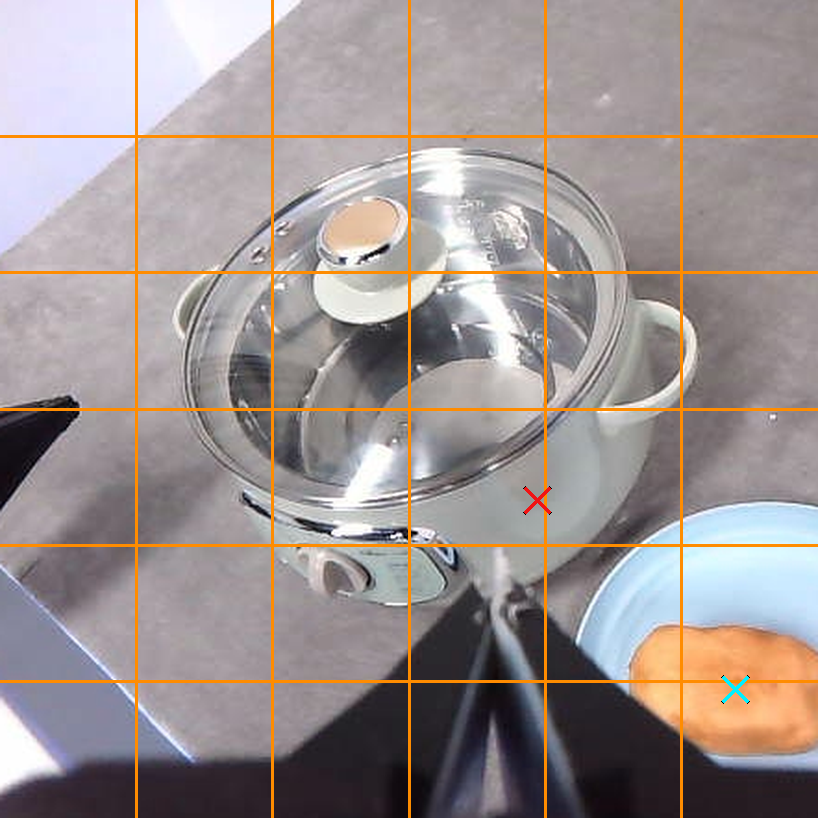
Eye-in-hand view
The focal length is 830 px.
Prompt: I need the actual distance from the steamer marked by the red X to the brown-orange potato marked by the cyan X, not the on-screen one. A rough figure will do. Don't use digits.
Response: one hundred twenty-four millimetres

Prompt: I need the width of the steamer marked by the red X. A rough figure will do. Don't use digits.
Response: two hundred thirty-eight millimetres

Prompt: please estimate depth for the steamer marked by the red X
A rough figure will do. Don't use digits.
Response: four hundred ten millimetres

